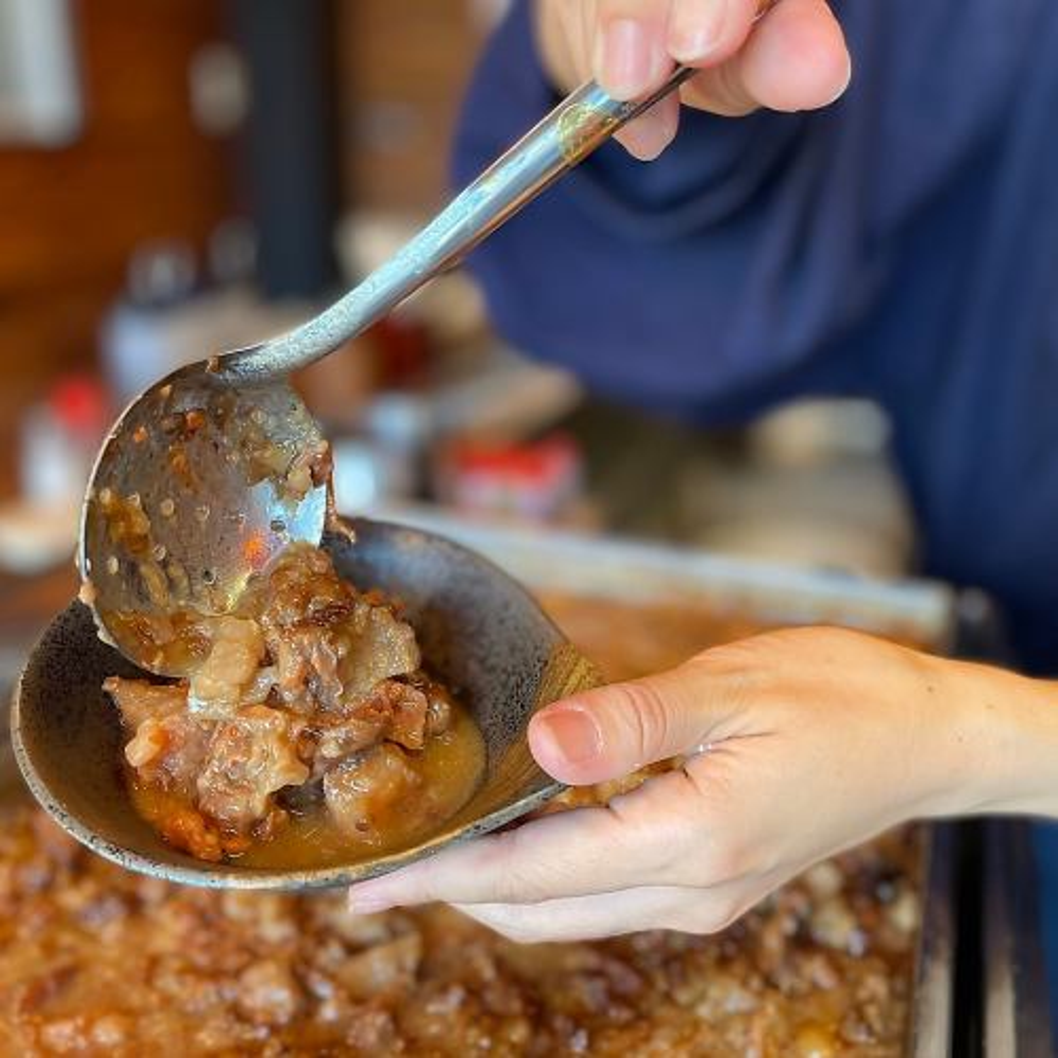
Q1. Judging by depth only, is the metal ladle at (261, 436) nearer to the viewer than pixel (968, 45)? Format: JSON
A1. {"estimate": true}

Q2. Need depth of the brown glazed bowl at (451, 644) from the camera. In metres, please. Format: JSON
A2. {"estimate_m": 0.506}

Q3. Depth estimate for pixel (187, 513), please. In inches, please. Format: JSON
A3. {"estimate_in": 18.8}

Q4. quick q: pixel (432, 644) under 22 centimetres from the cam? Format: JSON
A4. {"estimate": false}

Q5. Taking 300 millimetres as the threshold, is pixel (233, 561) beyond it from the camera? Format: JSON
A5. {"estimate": true}

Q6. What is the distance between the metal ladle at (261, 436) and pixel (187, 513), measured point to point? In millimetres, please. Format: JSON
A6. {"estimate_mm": 27}

